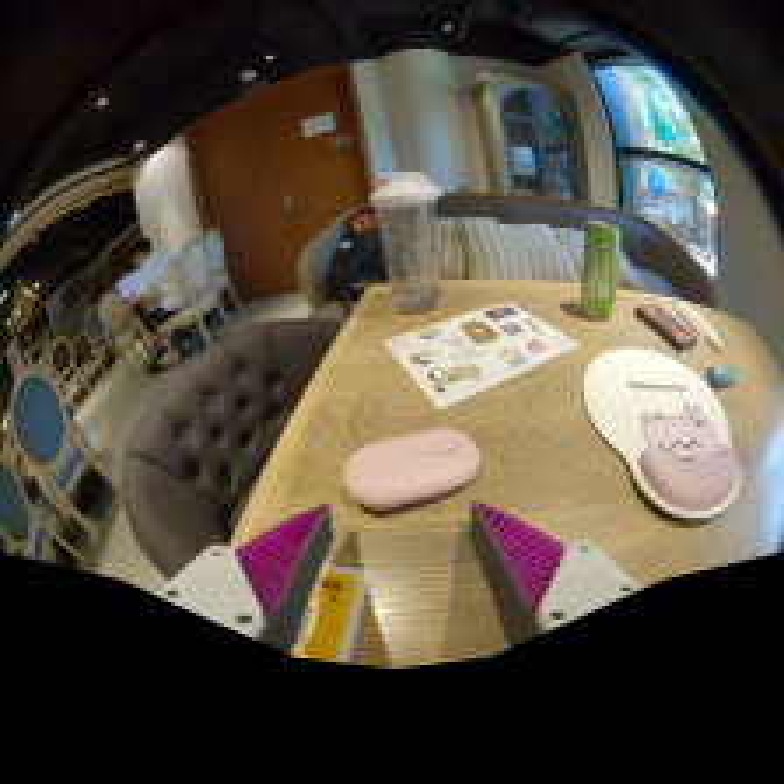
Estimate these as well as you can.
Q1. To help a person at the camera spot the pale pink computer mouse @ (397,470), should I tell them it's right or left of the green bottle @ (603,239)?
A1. left

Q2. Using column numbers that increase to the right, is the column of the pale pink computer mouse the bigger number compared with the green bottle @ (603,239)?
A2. no

